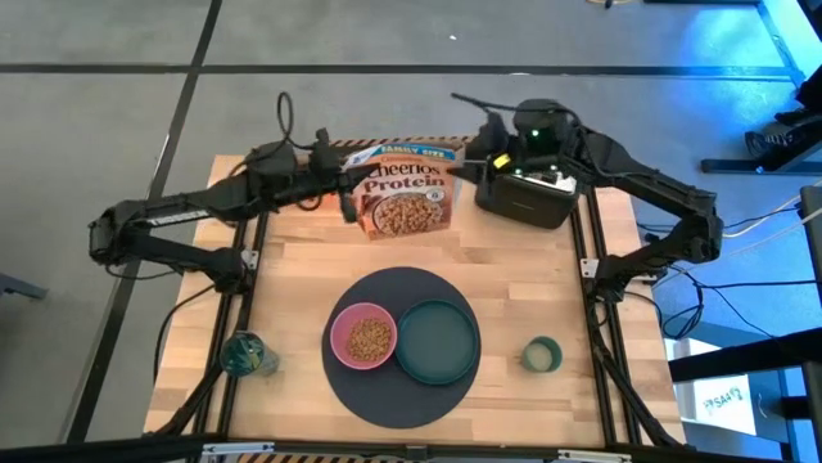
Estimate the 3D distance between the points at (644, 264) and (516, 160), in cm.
37.1
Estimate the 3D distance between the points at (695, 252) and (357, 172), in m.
0.593
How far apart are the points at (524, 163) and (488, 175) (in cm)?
6.4
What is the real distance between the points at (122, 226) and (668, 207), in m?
0.872
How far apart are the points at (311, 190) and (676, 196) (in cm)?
59.1
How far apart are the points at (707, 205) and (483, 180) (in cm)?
34.1
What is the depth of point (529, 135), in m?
0.623
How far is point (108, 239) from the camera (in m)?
0.696
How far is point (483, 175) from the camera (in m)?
0.713
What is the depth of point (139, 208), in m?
0.672
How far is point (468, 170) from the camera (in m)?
0.726
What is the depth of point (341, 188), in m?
0.742
